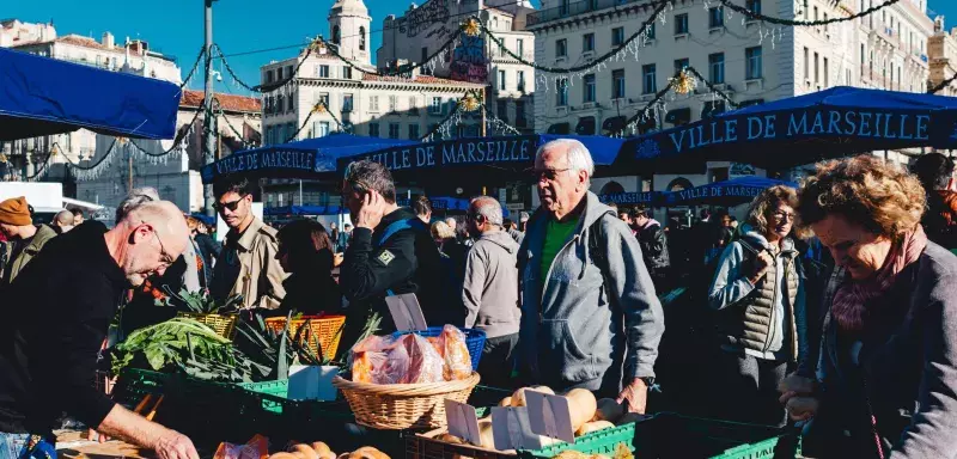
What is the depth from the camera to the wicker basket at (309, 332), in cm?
402.0
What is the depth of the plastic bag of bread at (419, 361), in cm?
268.6
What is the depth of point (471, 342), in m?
3.121
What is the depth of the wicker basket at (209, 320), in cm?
416.4
